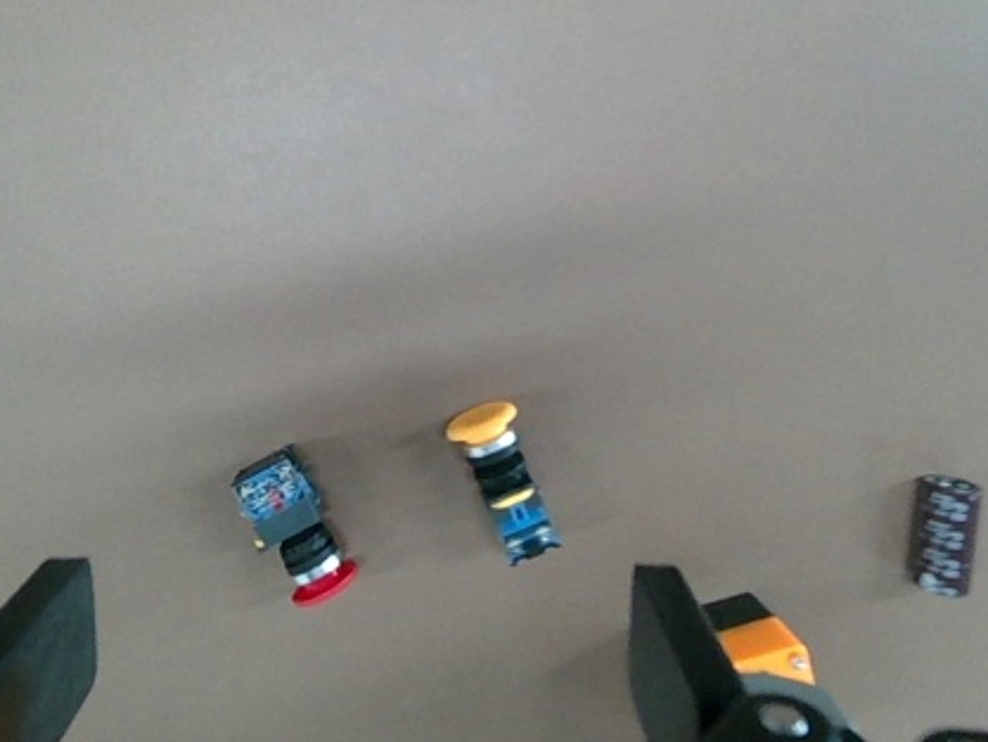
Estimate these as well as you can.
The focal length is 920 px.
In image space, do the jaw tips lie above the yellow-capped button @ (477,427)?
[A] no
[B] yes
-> A
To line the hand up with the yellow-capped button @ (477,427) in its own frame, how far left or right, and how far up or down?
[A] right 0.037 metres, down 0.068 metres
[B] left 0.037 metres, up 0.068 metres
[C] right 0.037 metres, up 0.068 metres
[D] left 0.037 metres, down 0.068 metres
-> A
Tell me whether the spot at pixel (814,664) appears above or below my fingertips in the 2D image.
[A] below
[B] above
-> A
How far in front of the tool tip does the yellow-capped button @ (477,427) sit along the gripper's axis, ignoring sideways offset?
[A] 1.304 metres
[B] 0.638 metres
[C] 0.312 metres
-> C
